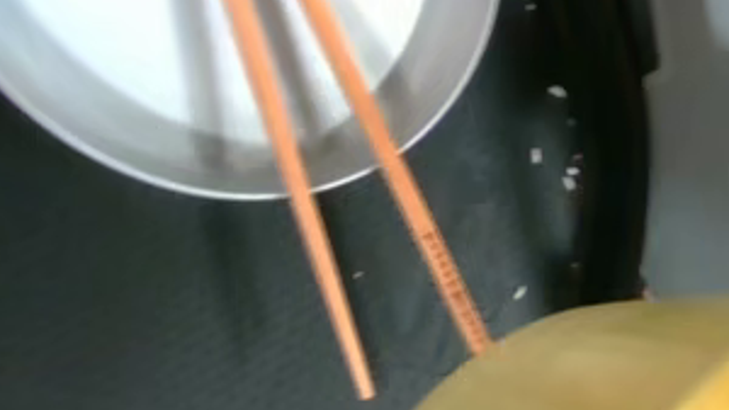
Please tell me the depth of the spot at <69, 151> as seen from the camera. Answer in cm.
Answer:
approx. 25.9 centimetres
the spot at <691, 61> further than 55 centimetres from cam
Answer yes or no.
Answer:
no
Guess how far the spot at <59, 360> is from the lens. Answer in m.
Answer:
approx. 0.256 metres
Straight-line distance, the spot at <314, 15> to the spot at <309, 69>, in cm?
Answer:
approx. 2.2 centimetres
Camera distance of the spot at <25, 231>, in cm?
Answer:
approx. 25.4 centimetres
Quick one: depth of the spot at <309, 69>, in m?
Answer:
approx. 0.285 metres
